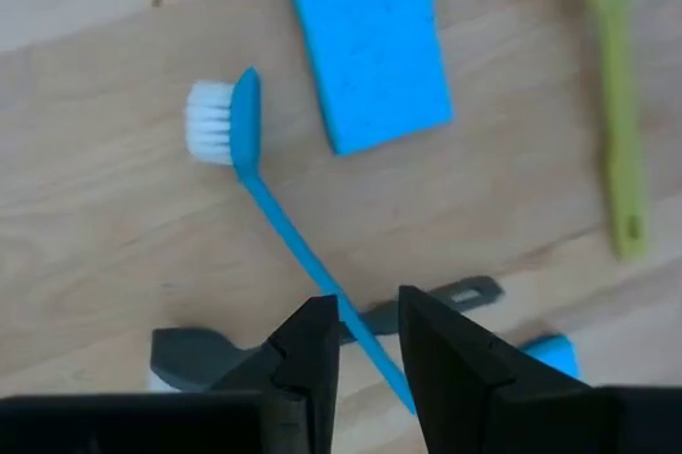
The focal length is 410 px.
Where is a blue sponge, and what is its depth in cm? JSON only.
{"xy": [371, 43], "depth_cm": 18.9}
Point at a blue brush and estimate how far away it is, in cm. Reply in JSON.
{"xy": [222, 121], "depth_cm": 16.8}
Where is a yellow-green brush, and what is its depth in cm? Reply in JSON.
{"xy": [623, 160], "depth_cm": 24.0}
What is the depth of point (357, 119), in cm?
19.7
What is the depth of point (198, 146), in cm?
17.0
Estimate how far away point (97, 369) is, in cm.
22.0
